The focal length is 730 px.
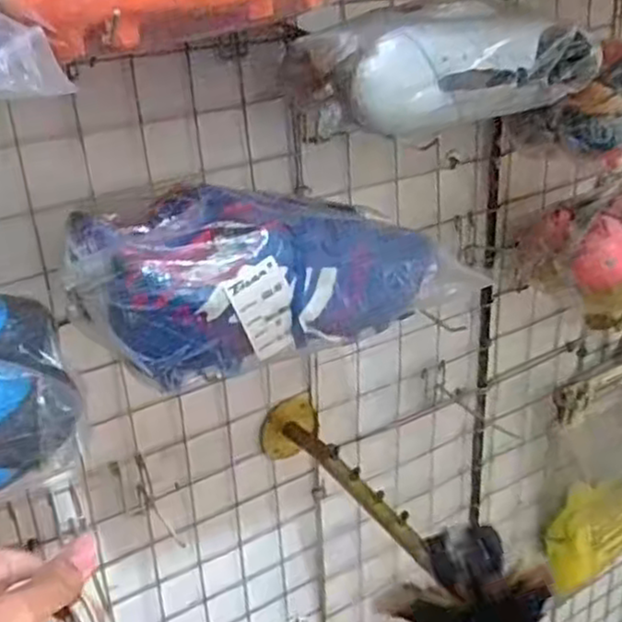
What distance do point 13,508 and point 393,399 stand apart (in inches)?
16.65

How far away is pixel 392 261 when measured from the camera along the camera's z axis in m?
0.525

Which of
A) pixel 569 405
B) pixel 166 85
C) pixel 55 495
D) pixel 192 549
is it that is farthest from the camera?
pixel 569 405

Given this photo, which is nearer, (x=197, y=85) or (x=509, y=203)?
(x=197, y=85)

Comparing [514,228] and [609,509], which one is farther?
[609,509]

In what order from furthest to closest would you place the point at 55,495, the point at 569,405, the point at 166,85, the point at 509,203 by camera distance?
the point at 569,405, the point at 509,203, the point at 55,495, the point at 166,85

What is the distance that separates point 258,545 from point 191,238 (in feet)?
1.492

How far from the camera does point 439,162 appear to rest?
0.765 metres

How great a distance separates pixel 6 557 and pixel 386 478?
60.1 cm

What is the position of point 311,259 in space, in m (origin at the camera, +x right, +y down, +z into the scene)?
(0.000, -0.036, 0.498)

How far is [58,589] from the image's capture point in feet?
1.083

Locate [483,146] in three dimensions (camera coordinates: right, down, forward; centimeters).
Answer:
(18.6, -17.9, 79.3)

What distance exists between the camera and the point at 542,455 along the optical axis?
1.032 m

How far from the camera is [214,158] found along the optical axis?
624mm

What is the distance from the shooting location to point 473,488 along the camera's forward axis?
99.5 cm

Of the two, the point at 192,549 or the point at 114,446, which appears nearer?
the point at 114,446

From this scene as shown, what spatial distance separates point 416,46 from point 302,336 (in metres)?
0.221

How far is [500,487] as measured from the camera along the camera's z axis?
1029mm

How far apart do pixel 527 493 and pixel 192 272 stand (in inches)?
29.95

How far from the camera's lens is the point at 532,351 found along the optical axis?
95.6 centimetres

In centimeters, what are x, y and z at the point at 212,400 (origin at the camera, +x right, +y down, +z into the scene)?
(-9.8, 8.8, 72.4)

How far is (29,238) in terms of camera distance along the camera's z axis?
556 millimetres

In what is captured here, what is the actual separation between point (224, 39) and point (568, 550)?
2.952ft
